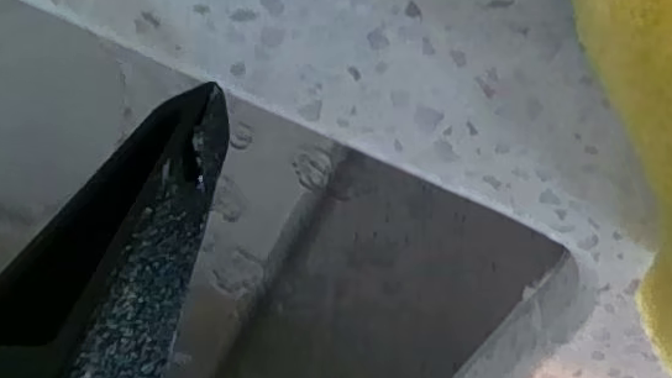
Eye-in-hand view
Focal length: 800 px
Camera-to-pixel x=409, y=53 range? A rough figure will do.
approximately 12 cm

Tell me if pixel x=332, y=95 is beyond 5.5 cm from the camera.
yes

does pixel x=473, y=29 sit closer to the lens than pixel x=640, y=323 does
yes

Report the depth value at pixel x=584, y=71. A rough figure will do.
approximately 12 cm

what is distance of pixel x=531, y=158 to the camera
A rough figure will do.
approximately 13 cm

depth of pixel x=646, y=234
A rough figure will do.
approximately 14 cm

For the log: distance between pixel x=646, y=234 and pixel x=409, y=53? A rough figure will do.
approximately 5 cm

